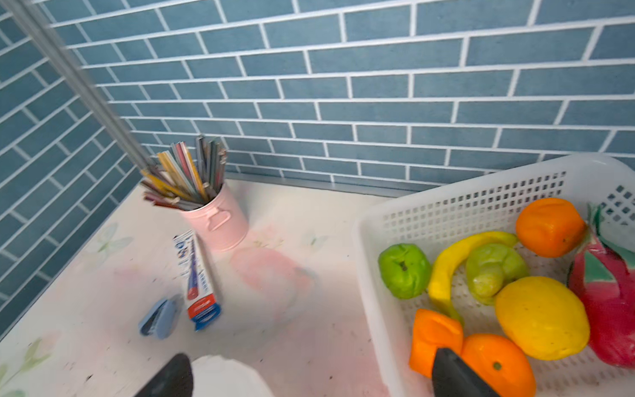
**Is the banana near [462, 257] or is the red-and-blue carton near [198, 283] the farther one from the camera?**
red-and-blue carton

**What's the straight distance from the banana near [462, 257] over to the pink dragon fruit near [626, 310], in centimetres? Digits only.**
15.9

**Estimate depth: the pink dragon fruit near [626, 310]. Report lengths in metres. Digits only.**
0.300

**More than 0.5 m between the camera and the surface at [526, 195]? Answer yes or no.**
No.

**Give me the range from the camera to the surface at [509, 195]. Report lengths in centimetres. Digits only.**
40.8

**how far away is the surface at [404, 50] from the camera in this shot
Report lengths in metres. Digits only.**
0.391

